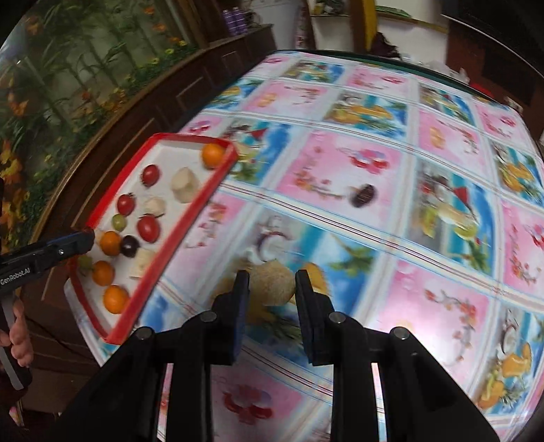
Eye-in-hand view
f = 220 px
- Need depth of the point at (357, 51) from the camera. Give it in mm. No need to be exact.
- about 966 mm
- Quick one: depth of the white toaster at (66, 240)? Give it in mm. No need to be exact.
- I can't find the white toaster in this picture.
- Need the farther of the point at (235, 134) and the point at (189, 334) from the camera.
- the point at (235, 134)
